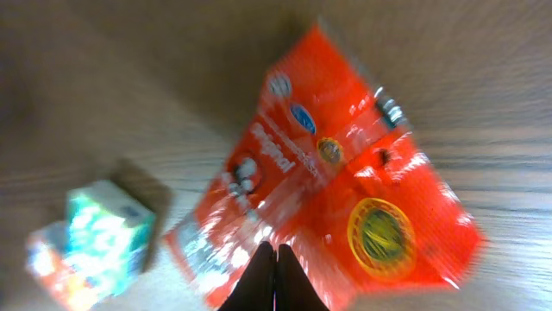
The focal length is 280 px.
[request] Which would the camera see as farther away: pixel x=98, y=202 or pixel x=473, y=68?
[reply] Pixel x=98, y=202.
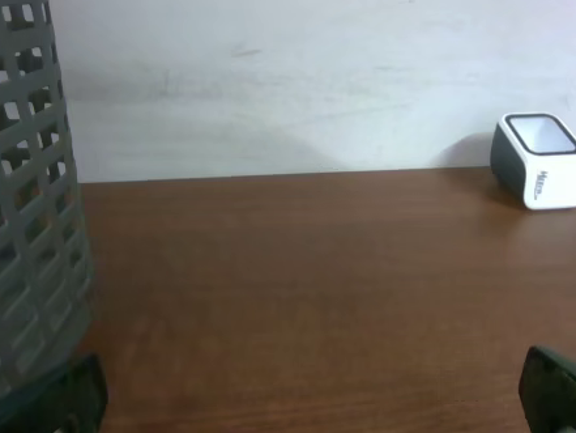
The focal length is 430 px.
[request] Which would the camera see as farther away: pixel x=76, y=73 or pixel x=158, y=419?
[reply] Pixel x=76, y=73.
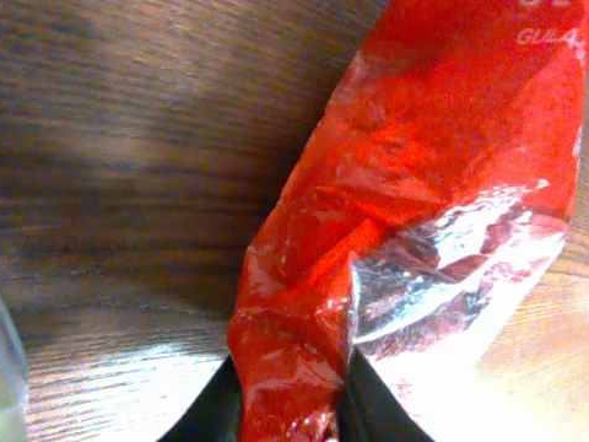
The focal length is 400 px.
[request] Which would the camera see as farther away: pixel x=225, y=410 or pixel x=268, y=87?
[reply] Pixel x=268, y=87.
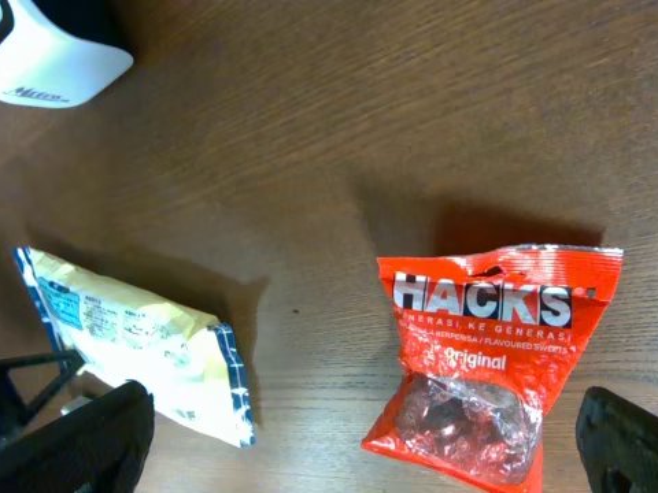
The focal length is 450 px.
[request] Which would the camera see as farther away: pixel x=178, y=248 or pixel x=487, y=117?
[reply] Pixel x=178, y=248.
